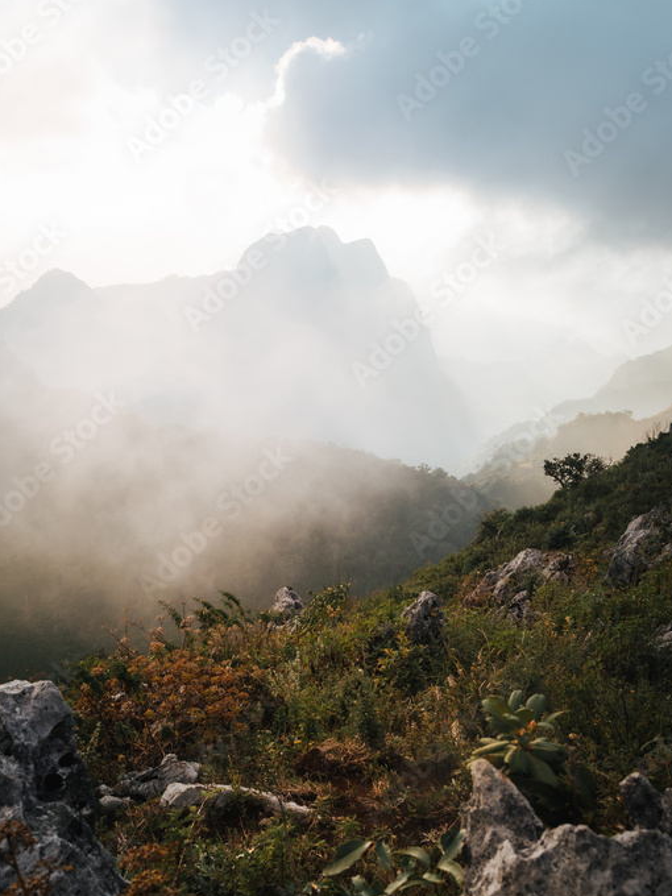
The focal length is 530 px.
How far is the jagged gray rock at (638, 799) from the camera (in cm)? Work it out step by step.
Edge pixels: (632, 772), (654, 828)
Actual size: about 37.2 cm
Size in pixels = sqrt((654 - 632)^2 + (828 - 772)^2) = 60 px
Distance = focal length * actual size / size in pixels = 530 * 37.2 / 60 = 328.6 cm
